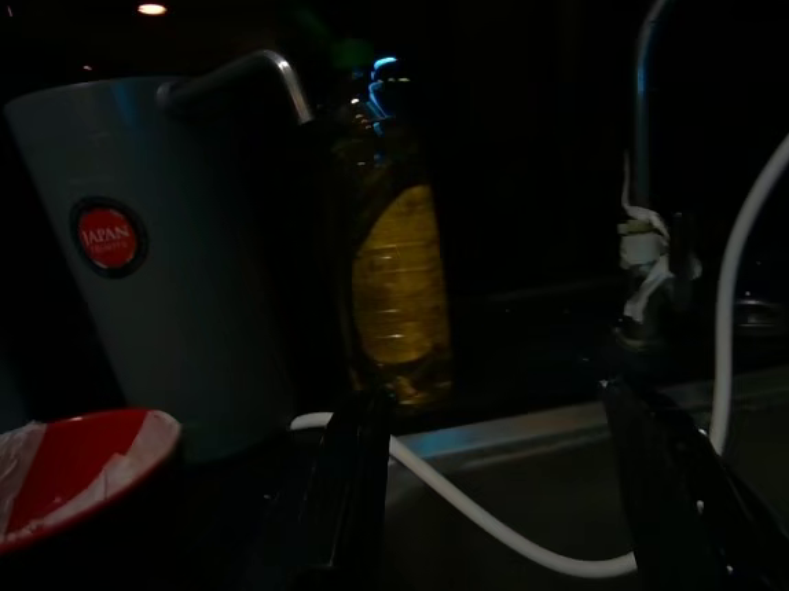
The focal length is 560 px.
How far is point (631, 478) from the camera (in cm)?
9.3
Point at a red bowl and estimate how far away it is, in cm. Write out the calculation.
Position in the image: (77, 447)
Endpoints: (13, 500), (170, 416)
Size in pixels = √((170 − 13)² + (500 − 416)²) = 178 px
Actual size ≈ 9.7 cm
Depth = focal length × actual size ÷ size in pixels = 560 × 9.7 ÷ 178 = 30.5 cm
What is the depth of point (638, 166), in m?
0.43
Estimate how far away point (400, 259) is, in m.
0.42
